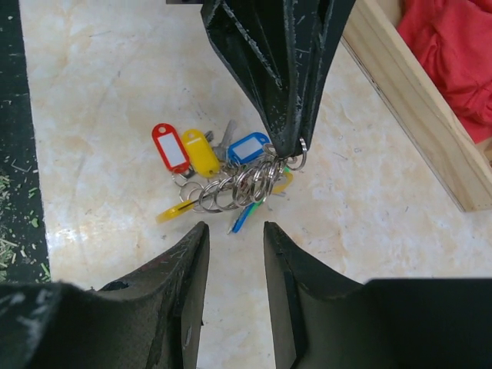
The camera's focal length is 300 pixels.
What horizontal direction, left or right, takes the red tag to the red cloth at x=447, y=32 in this picture?
=> right
Which horizontal direction does the red cloth at x=447, y=32 take toward the yellow-tagged key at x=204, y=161 in this image, right or left?
=> left
Determine whether a 14 cm forward translation of the gripper leaves the fingertips short of the point level with the red cloth at x=447, y=32.
=> yes
